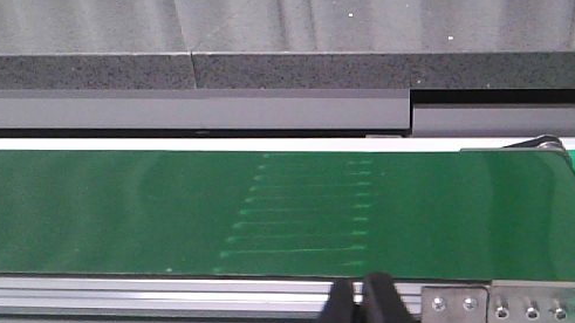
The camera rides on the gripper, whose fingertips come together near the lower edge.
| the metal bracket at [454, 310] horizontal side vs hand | right |
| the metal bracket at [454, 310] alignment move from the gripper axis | 4.7 cm to the right and 10.5 cm down |
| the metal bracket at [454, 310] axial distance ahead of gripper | 15.5 cm |
